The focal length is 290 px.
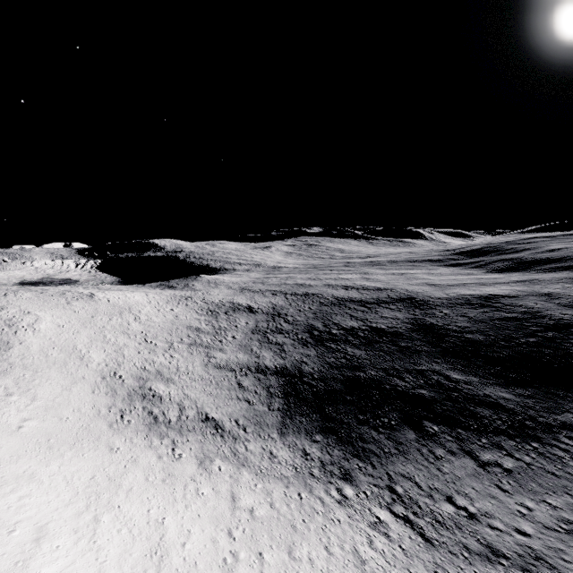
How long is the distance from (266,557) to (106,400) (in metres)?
26.2

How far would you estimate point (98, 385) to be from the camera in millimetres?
36969

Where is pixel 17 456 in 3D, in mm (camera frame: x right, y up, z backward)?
(-22699, -14314, -24172)

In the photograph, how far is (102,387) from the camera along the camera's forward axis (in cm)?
3688

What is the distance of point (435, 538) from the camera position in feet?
68.0

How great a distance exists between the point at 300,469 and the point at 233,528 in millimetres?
9563

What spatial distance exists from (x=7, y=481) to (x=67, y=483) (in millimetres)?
3855

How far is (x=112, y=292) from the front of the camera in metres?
69.7

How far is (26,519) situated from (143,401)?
1774cm

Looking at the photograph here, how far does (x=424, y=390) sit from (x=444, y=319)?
26.2 m

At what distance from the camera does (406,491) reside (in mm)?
25188

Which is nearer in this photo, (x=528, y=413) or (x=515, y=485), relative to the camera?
(x=515, y=485)

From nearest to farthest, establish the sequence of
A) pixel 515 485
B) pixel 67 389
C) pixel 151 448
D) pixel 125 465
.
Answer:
pixel 515 485
pixel 125 465
pixel 151 448
pixel 67 389

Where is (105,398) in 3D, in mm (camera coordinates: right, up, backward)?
(-22208, -13763, -35094)

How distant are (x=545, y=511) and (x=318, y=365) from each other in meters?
30.5

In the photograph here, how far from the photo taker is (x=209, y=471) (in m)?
27.9

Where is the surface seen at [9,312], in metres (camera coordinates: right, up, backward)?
(-43.74, -4.17, -45.22)

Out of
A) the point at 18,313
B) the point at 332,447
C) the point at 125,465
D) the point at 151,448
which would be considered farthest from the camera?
the point at 18,313

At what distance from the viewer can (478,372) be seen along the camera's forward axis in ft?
133

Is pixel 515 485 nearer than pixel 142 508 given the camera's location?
No

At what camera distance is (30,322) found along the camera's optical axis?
44.3 metres

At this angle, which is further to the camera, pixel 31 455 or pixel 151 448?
pixel 151 448

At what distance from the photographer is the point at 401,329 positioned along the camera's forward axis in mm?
57719
